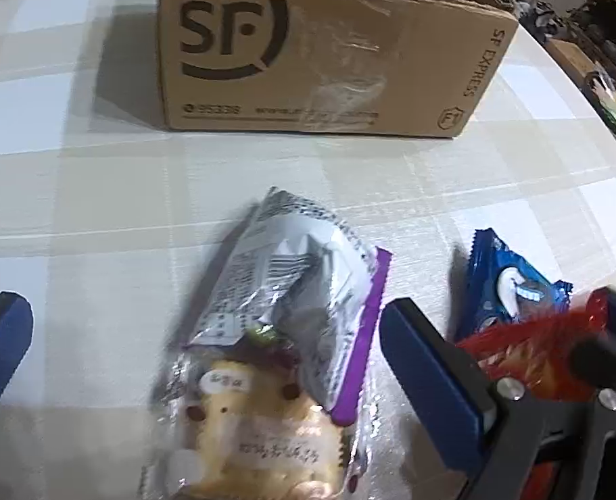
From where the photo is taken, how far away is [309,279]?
16.9 cm

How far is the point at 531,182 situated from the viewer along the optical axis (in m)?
0.325

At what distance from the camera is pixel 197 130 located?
0.270 meters

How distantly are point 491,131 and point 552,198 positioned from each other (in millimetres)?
83

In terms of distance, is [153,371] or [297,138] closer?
[153,371]

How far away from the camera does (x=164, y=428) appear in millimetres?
179

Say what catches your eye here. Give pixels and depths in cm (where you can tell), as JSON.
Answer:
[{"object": "blue cookie pack", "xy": [506, 286], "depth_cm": 21.9}, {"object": "clear cracker pack", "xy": [263, 444]}, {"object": "silver-purple bag", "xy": [285, 286], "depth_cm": 17.4}, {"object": "checked tablecloth", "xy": [13, 158], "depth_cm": 23.1}, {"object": "cardboard SF box", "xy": [324, 51], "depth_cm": 22.1}]

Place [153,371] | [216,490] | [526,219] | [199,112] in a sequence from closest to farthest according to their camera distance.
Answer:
1. [216,490]
2. [153,371]
3. [199,112]
4. [526,219]

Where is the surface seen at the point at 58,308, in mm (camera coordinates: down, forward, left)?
(36, 195, 130)

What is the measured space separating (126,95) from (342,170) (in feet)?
0.556

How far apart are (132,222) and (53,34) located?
0.237m

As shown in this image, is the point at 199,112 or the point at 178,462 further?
the point at 199,112

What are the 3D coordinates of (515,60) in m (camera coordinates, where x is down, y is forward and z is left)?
(-0.212, 0.434, -0.270)

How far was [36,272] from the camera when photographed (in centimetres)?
20.0

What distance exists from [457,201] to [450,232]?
2.9 centimetres

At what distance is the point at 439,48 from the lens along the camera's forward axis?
0.230 metres

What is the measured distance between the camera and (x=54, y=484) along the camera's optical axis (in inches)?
5.98

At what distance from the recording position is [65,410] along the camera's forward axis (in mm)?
172
